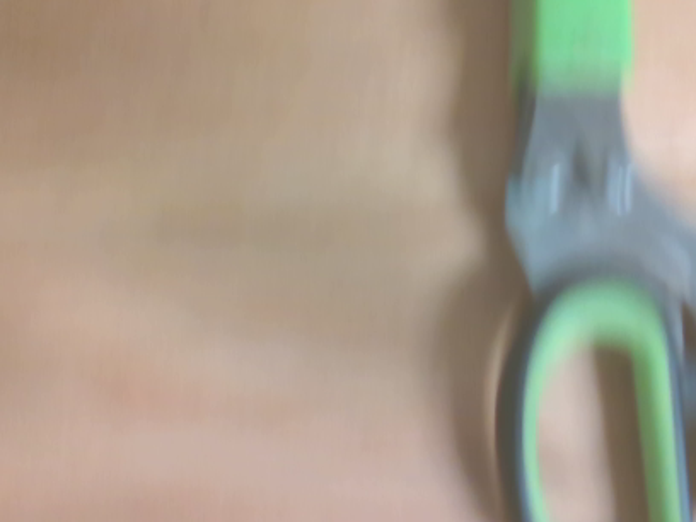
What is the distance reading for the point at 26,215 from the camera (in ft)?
0.688

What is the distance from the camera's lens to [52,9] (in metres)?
0.215

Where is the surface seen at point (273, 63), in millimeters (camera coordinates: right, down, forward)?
(-16, -42, 216)

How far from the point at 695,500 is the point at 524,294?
0.175 ft

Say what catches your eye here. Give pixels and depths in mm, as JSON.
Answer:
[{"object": "scissor", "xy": [613, 306], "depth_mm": 212}]

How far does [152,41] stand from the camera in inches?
8.47

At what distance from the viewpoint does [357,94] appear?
0.217 metres

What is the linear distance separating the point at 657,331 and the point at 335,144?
7.6cm

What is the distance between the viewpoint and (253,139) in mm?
215

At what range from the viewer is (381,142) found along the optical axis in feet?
0.710

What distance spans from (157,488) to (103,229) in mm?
54

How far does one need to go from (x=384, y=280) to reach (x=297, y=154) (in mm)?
32

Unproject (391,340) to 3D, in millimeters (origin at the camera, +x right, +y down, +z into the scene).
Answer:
(9, 16, 215)

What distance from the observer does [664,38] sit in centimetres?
21.5

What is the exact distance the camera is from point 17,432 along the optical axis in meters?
0.212
